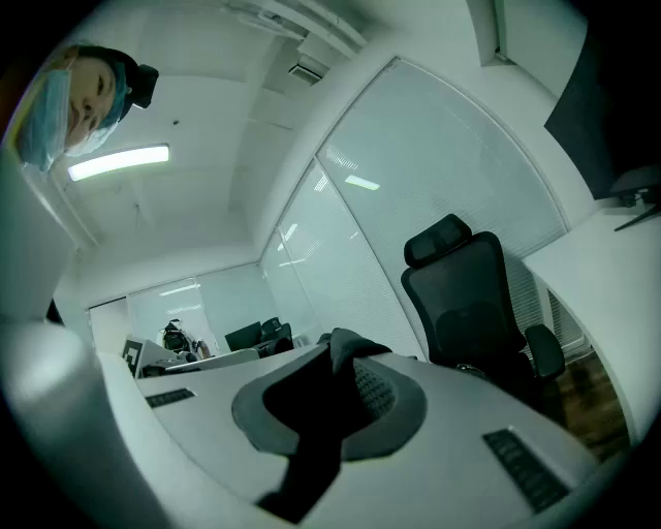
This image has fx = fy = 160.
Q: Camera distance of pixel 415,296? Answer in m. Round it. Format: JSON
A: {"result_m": 0.82}
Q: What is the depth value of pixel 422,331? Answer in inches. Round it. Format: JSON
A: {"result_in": 41}
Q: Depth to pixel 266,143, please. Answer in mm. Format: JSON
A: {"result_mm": 1914}
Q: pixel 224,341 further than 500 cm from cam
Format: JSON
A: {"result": false}
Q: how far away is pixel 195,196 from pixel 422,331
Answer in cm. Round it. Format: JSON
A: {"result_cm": 401}
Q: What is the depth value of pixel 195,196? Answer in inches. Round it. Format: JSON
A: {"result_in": 91}
